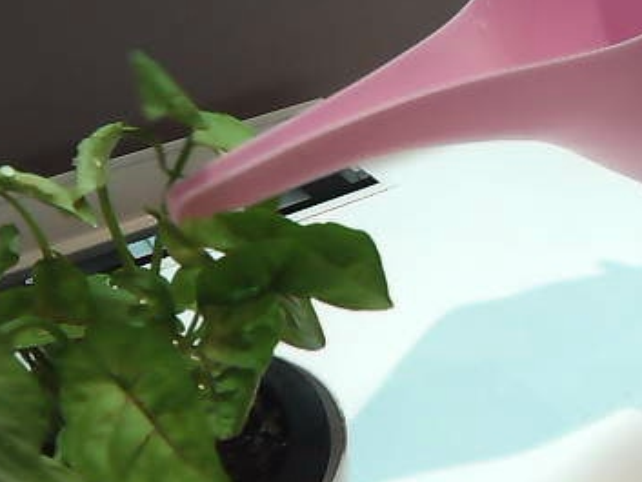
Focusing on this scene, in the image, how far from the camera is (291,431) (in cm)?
32.5

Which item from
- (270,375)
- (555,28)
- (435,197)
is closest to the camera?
(270,375)

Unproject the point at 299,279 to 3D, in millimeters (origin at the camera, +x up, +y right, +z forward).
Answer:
(-13, -7, 271)

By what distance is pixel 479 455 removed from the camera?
0.468m

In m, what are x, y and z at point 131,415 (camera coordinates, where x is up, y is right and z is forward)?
(-0.047, -0.050, 0.223)

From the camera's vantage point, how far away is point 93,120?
0.760 meters

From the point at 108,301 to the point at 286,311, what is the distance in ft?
0.181

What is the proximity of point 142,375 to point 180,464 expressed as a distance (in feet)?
0.106

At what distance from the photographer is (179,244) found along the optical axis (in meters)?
0.289

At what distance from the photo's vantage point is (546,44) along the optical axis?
399 millimetres

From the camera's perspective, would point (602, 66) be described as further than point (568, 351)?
No

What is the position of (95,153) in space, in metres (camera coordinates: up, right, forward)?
(0.029, -0.075, 0.289)

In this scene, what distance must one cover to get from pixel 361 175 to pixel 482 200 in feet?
0.432

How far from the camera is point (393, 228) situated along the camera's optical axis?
0.710 m

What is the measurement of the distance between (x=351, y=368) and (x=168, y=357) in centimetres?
33.3

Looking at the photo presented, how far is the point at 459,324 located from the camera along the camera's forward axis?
0.580 metres

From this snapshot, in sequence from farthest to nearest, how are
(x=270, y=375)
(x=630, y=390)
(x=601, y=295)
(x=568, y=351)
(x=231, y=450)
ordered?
(x=601, y=295)
(x=568, y=351)
(x=630, y=390)
(x=270, y=375)
(x=231, y=450)

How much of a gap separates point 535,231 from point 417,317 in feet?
0.492

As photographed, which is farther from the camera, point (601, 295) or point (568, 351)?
point (601, 295)

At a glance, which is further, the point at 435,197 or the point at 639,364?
the point at 435,197

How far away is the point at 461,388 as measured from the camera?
1.711 feet

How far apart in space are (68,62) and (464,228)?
356 millimetres

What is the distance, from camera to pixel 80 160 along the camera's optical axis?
0.285 metres
